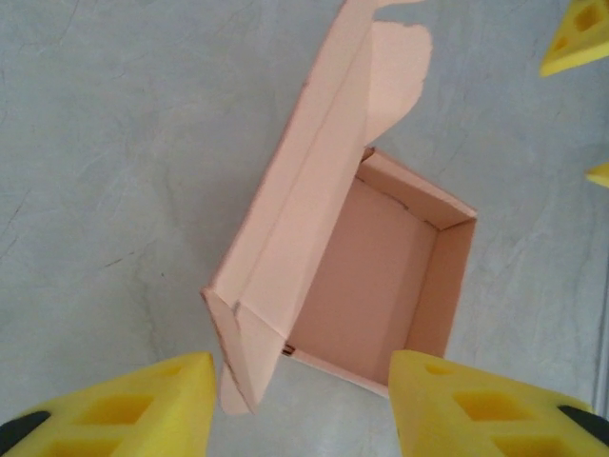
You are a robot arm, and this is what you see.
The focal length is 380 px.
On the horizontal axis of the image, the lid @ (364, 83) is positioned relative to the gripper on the right.
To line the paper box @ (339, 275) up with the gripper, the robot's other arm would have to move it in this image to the left.
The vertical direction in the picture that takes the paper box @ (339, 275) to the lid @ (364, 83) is up.
